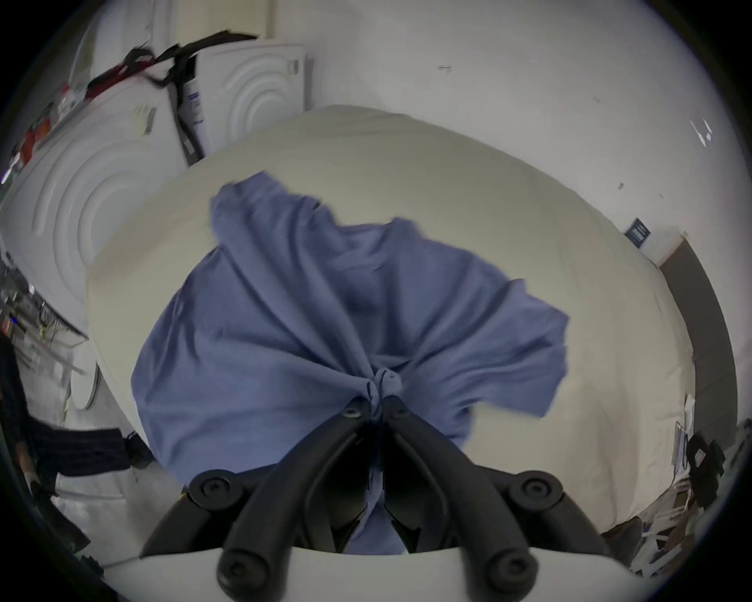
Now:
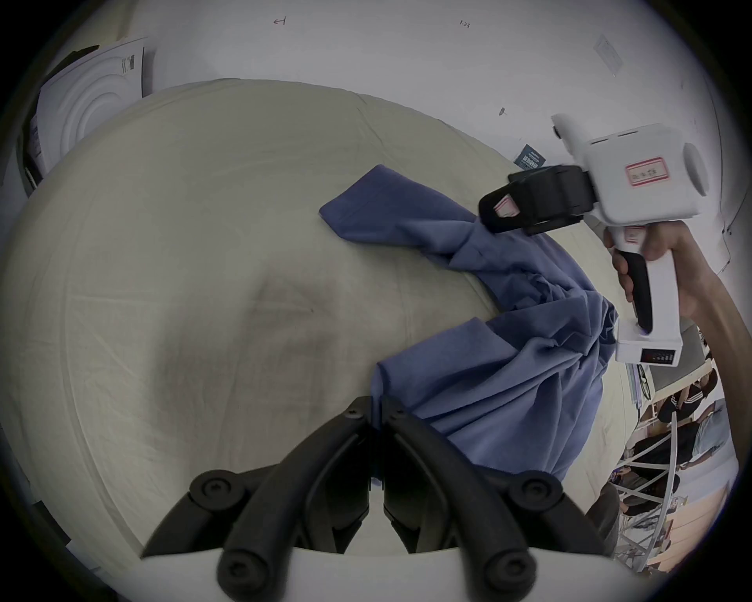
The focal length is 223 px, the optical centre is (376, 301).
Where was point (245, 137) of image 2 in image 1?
[470, 220]
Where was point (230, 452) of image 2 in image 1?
[518, 411]
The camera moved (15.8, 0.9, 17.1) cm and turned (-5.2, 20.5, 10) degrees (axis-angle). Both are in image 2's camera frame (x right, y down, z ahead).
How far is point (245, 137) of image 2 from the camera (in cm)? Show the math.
Match in image 1: (470, 220)
Lens distortion: too large to triangulate
Depth by eye: about 18.5 cm
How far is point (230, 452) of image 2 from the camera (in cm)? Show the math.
Match in image 1: (518, 411)
Lens distortion: too large to triangulate
Depth by eye: about 7.2 cm
